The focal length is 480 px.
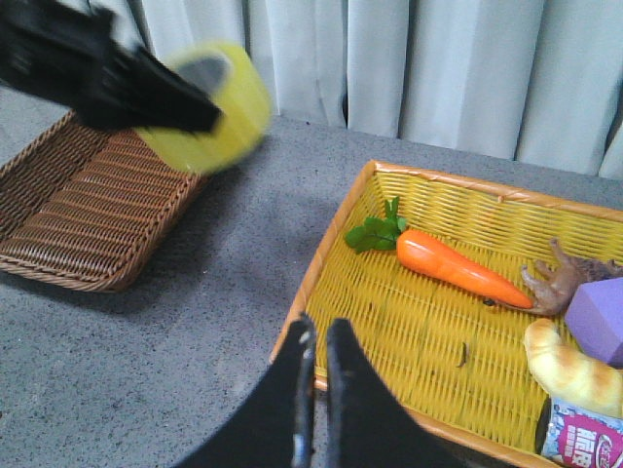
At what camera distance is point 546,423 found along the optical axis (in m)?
0.360

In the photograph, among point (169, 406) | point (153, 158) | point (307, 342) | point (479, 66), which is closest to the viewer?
point (307, 342)

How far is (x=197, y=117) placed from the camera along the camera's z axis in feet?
1.145

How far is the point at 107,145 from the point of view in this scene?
69.2 centimetres

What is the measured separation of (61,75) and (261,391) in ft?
0.923

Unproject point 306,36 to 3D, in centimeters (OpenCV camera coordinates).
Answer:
(-1.2, -24.6, 62.9)

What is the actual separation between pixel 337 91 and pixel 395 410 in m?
0.645

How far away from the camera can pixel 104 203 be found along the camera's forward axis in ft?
1.984

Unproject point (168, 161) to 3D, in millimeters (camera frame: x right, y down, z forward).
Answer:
(-121, -51, 395)

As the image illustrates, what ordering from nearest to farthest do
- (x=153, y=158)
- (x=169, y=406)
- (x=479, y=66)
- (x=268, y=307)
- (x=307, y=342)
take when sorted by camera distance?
(x=307, y=342), (x=169, y=406), (x=268, y=307), (x=479, y=66), (x=153, y=158)

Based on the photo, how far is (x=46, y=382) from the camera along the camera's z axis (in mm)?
449

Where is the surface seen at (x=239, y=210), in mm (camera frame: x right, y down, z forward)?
(-96, -17, 608)

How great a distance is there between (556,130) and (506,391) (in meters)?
0.362

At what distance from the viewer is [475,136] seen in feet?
2.168

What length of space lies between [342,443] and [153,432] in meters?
0.403

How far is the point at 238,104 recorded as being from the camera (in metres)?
0.368

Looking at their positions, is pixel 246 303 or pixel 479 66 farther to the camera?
pixel 479 66

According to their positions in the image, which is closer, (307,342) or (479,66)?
(307,342)

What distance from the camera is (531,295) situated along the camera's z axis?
0.482 meters

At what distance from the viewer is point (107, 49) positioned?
0.976 ft

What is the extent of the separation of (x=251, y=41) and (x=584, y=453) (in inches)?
25.21

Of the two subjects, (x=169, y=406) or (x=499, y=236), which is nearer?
(x=169, y=406)

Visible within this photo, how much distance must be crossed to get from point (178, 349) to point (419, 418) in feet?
0.797
